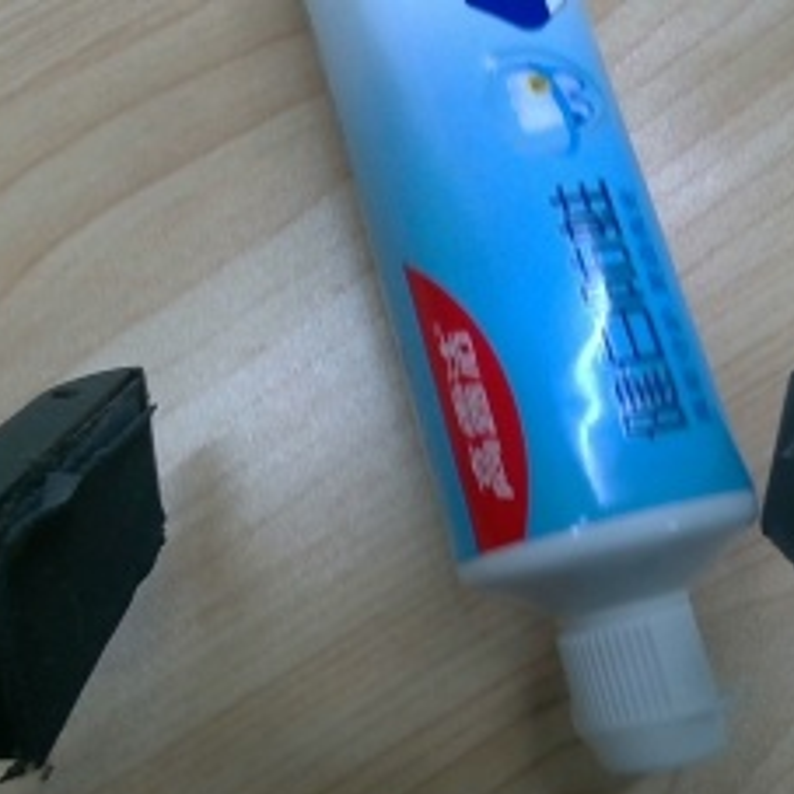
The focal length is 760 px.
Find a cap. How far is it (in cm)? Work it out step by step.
Location: (645, 701)
Opposite edges: (624, 606), (660, 766)
Size in pixels = √((660 - 624)² + (766 - 606)²) = 164 px
Actual size ≈ 1.8 cm
Depth = focal length · actual size / size in pixels = 760 · 1.8 / 164 = 8.3 cm
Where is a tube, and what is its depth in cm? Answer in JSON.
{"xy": [592, 480], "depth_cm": 8.1}
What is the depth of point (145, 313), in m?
0.12
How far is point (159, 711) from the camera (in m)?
0.11
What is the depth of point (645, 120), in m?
0.13
